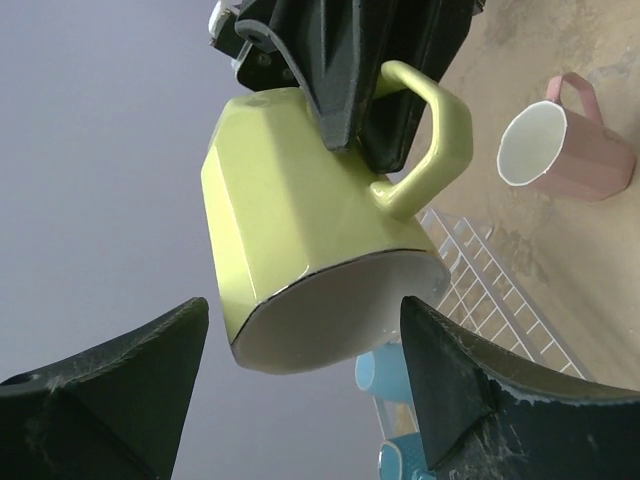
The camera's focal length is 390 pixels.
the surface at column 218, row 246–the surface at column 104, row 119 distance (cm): 67.4
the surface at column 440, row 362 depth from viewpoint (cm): 10.2
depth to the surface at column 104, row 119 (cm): 67.2
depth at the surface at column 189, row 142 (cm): 71.5
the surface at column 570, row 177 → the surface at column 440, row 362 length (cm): 34.1
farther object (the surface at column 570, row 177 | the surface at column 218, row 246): surface at column 570, row 177
